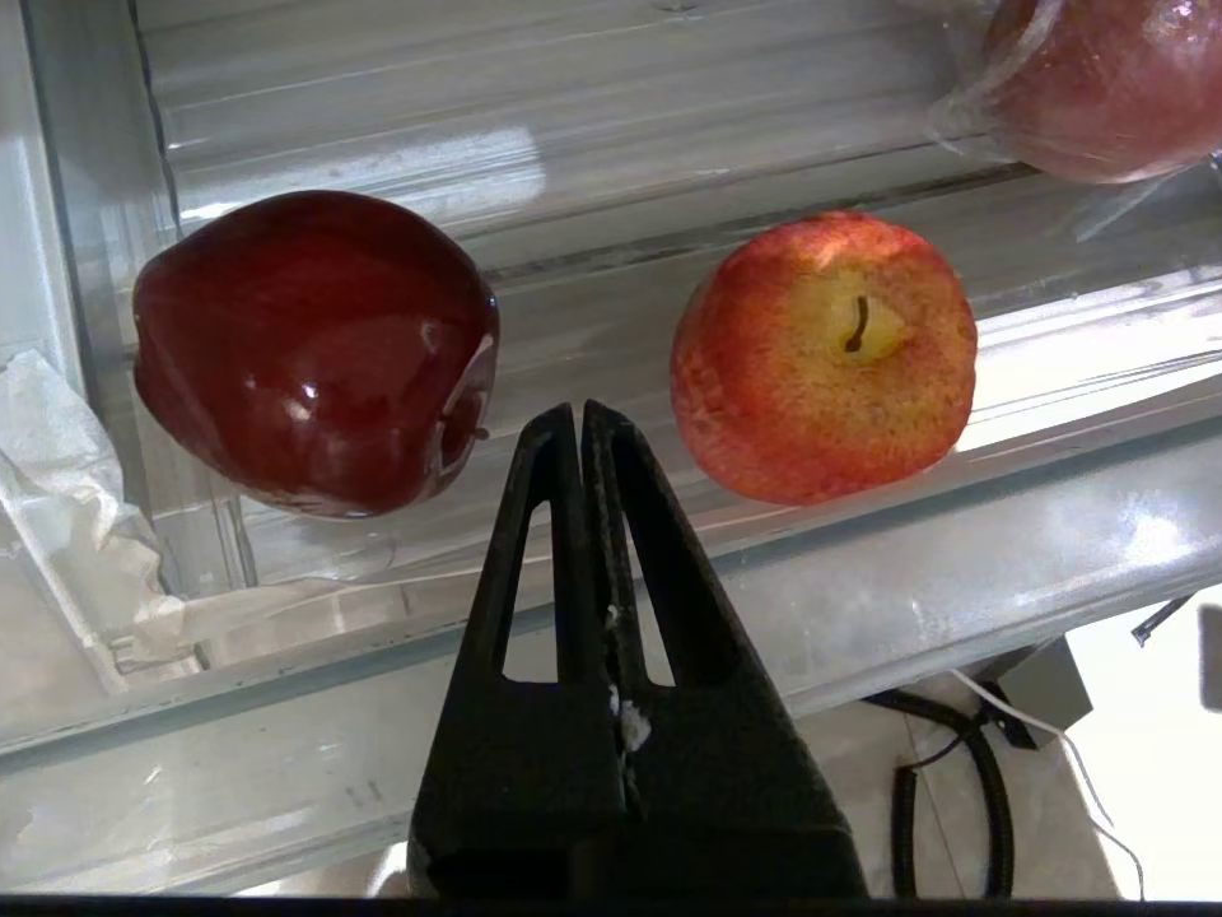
Operator: what is distance of the red-yellow apple at pixel (824, 355) to the camera
[a] 18.9 centimeters [b] 39.0 centimeters
Robot: a
Operator: From this vantage point, how far off is the dark red apple at pixel (315, 350)?
[a] 26.1 centimeters [b] 17.9 centimeters
Robot: b
Operator: What would you say the width of the red-yellow apple at pixel (824, 355) is?
[a] 11.7 centimeters [b] 2.8 centimeters [c] 4.5 centimeters [d] 7.2 centimeters
Robot: d
Operator: In the real world, how wide is the dark red apple at pixel (315, 350)?
[a] 8.5 centimeters [b] 5.9 centimeters
Robot: a
